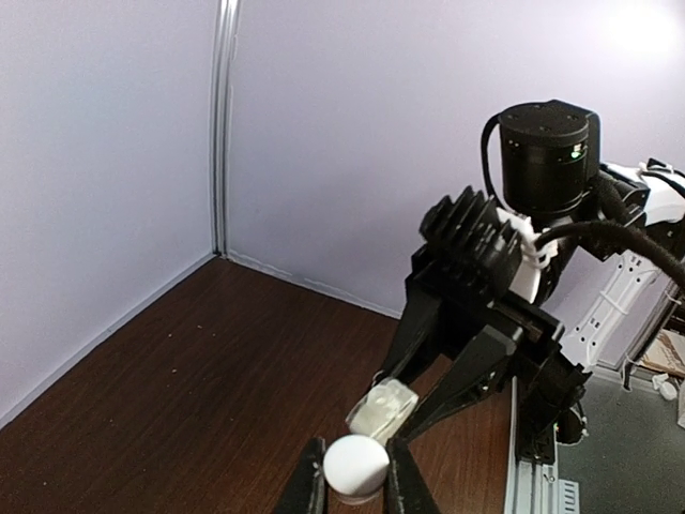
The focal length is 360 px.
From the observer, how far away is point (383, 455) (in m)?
0.078

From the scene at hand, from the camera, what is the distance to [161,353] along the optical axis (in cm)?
54.3

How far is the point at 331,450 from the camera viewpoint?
0.080 m

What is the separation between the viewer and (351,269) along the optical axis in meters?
0.764

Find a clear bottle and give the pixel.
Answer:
(382, 410)

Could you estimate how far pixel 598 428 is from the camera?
19.99 inches

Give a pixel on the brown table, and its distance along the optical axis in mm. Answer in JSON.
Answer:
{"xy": [214, 375], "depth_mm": 530}

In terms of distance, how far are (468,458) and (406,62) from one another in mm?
646

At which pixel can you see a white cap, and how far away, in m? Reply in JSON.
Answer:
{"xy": [355, 468], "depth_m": 0.075}

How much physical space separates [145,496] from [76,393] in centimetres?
21.7

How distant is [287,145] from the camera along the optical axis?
698 millimetres

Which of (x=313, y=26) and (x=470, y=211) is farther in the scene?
(x=313, y=26)

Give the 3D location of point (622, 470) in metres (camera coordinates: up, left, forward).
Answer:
(-0.346, -0.462, 0.428)

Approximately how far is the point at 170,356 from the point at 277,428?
22.8cm

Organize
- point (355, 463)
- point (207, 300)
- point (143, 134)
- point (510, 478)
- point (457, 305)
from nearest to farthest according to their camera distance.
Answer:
point (355, 463)
point (457, 305)
point (510, 478)
point (143, 134)
point (207, 300)

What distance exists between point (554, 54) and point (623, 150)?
20.0cm

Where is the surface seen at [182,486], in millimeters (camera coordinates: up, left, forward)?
(-277, 215, 364)

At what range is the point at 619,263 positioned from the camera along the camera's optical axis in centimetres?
40.6

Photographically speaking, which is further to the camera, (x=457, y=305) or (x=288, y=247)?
(x=288, y=247)

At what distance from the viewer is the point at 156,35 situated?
0.481m
